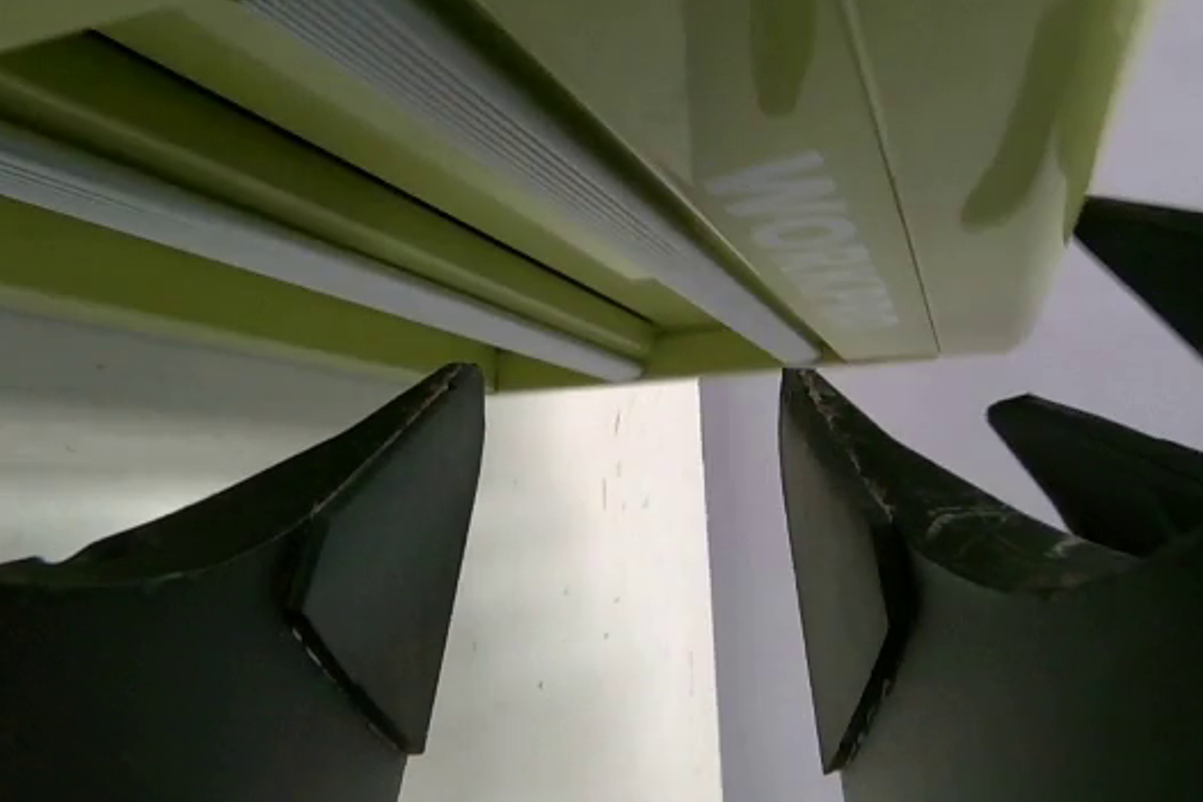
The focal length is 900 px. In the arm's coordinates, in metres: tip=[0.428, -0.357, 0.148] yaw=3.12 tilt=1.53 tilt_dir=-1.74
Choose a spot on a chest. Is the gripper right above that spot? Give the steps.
Chest: pixel (632, 3)
Going straight down, the gripper lands at: (30, 458)
Offset right in the image ≈ -0.076 m (measured parallel to the ground, though from here the point appears right of the landing spot)
Offset up in the image ≈ 0.000 m
Image right, in the arm's axes = (cos(yaw), sin(yaw)) = (cos(3.12), sin(3.12)) = (-1.000, 0.022)
Image up, in the arm's axes = (-sin(yaw), cos(yaw)) = (-0.022, -1.000)
Move = offset right × image right + offset up × image up = -0.076 × (-1.000, 0.022) + 0.000 × (-0.022, -1.000) = (0.076, -0.002) m
Target = tip + move = (0.428, -0.357) + (0.076, -0.002) = (0.504, -0.359) m
Distance to move = √(0.076² + (-0.002)²) = 0.076 m
Lined up (within 0.02 m)? 0.076 ≥ 0.02, so no
